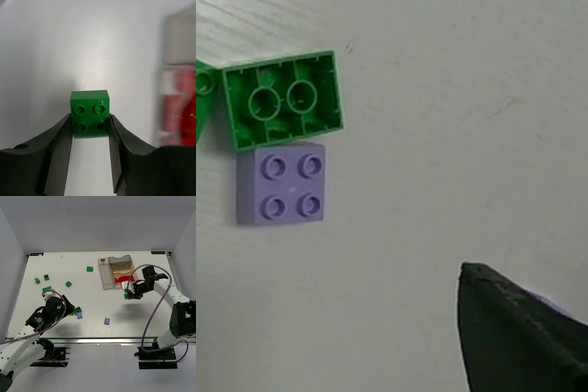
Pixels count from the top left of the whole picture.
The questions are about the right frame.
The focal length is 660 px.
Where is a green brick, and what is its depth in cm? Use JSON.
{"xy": [280, 97], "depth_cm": 25.6}
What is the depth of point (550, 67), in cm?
34.3
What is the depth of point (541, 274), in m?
0.365
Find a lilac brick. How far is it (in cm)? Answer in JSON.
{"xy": [289, 181], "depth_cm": 26.2}
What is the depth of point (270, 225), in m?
0.263
